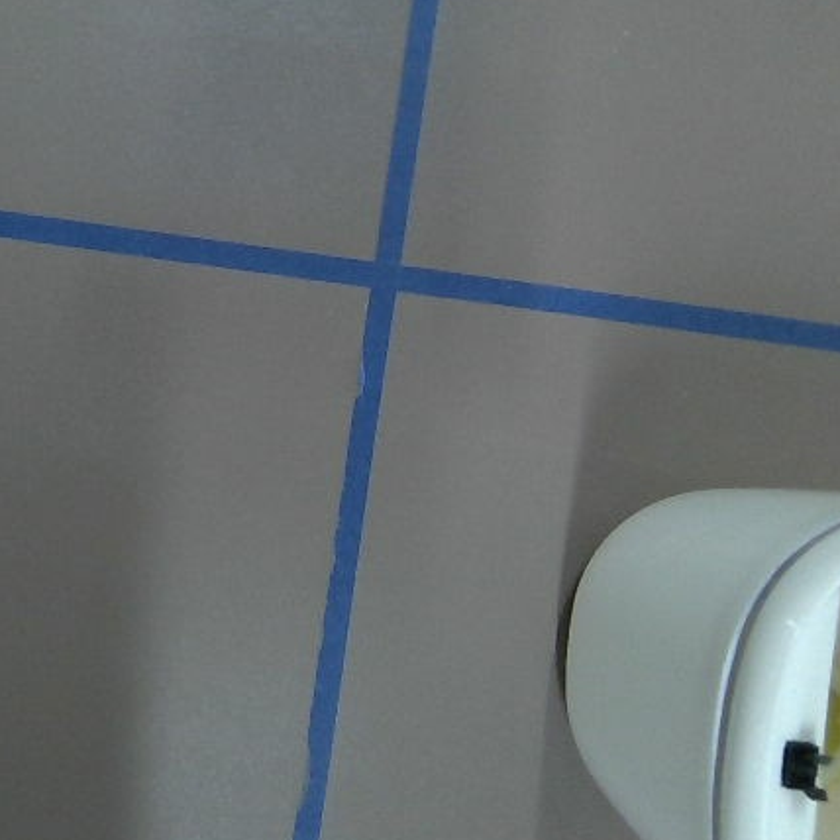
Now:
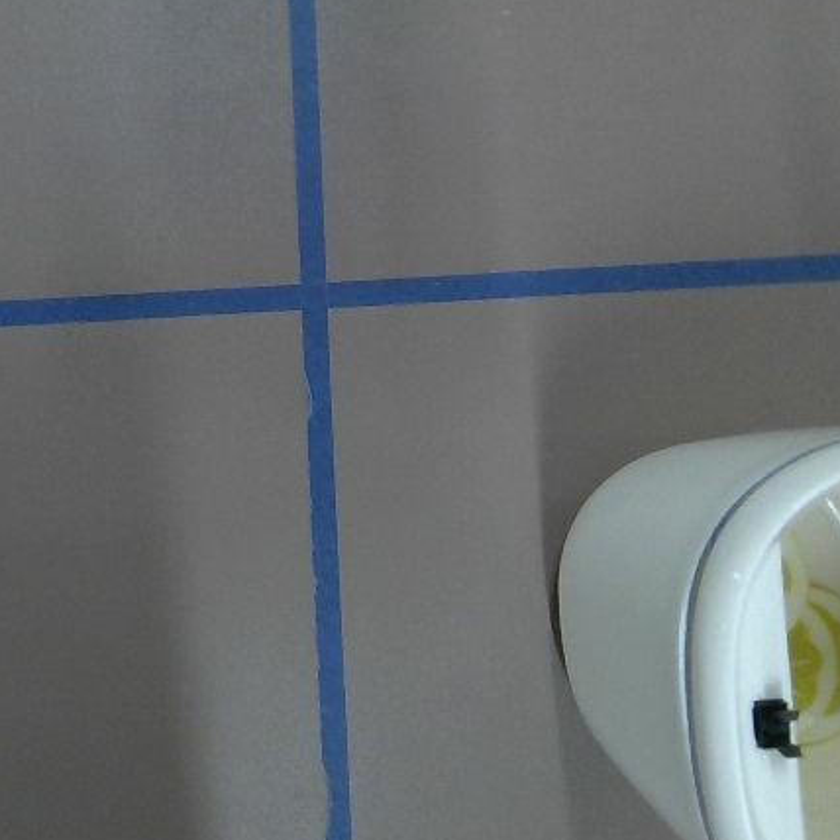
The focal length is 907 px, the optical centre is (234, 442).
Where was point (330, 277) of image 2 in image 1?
[405, 261]
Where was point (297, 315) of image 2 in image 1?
[364, 291]
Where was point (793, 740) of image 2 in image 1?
[819, 784]
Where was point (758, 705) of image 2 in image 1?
[790, 746]
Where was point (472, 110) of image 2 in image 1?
[574, 123]
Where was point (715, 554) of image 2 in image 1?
[776, 593]
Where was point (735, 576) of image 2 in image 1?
[793, 617]
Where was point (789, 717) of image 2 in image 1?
[819, 761]
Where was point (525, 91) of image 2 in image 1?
[629, 114]
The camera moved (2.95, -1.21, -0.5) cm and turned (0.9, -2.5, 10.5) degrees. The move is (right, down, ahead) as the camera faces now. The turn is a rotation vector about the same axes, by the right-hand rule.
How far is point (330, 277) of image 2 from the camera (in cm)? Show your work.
Same point in image 1: (405, 261)
Lens distortion: small
With the camera's turn undone = (405, 261) rotated by (-0.9, 2.5, -10.5) degrees = (411, 242)
Parallax in x = 411 - 330 = 81 px
Pixels from centre = 411 - 234 = 177 px
Depth = (focal length × move right - pixels from centre × move ahead) / parallax = (907 × 2.95 - 177 × (-0.5)) / 81 = (2675.65 - (-88.5)) / 81 = 2764.15 / 81 = 34.1 cm
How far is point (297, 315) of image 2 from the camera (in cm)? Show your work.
Same point in image 1: (364, 291)
Lens distortion: small
With the camera's turn undone = (364, 291) rotated by (-0.9, 2.5, -10.5) degrees = (375, 280)
Parallax in x = 375 - 297 = 78 px
Pixels from centre = 375 - 234 = 141 px
Depth = (focal length × move right - pixels from centre × move ahead) / parallax = (907 × 2.95 - 141 × (-0.5)) / 78 = (2675.65 - (-70.5)) / 78 = 2746.15 / 78 = 35.2 cm
